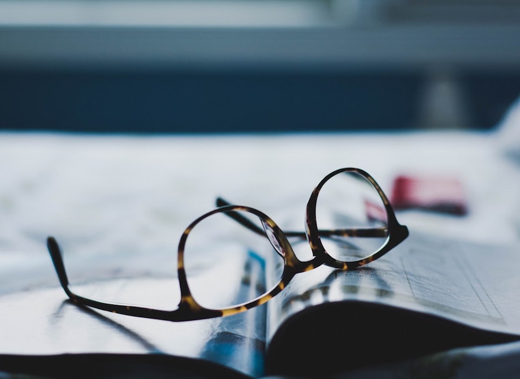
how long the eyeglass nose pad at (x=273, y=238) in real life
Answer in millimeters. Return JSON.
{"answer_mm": 21}

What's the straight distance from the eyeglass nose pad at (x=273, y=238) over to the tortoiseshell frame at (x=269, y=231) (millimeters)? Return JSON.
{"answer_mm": 4}

